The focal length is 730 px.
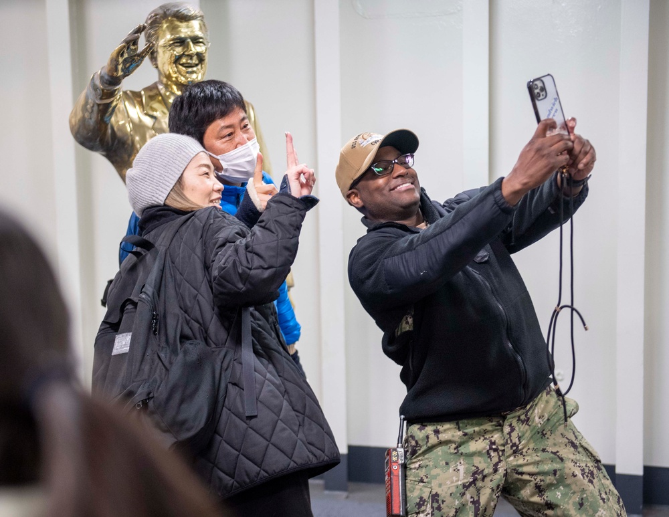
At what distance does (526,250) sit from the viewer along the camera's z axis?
11.6 ft

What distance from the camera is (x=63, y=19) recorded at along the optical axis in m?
3.92

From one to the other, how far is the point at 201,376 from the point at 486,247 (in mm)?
863

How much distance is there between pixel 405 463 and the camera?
1929 millimetres

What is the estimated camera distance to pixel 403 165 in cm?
208

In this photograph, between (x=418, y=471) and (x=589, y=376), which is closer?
(x=418, y=471)

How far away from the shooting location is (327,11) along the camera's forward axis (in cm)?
363

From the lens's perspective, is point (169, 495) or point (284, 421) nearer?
point (169, 495)

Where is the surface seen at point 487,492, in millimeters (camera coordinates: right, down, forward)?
(390, 597, 1861)

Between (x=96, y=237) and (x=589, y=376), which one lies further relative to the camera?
(x=96, y=237)

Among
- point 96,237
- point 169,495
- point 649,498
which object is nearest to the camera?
point 169,495

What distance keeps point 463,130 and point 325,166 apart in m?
0.70

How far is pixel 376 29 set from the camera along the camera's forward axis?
3.70 meters

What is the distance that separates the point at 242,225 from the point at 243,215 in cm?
23

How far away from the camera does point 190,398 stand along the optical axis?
1.57 metres

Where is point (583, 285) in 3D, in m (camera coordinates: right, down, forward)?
(1.19, 0.13, 3.47)

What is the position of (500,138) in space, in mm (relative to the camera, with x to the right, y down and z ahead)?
(809, -583, 3551)

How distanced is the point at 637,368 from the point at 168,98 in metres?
2.37

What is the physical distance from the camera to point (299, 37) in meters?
3.86

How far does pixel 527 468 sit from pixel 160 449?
1.55 metres

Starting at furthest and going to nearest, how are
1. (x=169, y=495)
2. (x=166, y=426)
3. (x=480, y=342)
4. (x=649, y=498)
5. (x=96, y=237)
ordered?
(x=96, y=237) > (x=649, y=498) > (x=480, y=342) > (x=166, y=426) > (x=169, y=495)

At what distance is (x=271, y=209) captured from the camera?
167 cm

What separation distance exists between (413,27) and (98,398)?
3.43m
